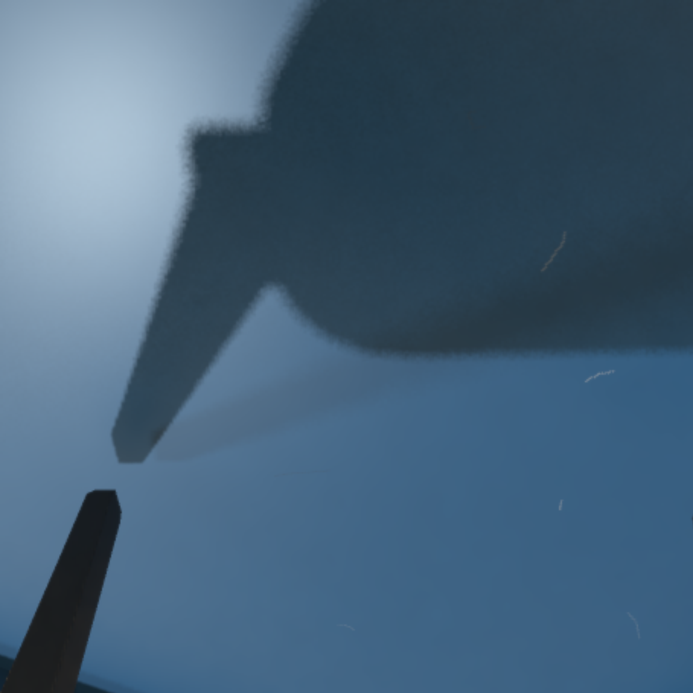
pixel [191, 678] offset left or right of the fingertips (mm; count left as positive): 45
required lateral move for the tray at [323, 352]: left
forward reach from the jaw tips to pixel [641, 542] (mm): 11
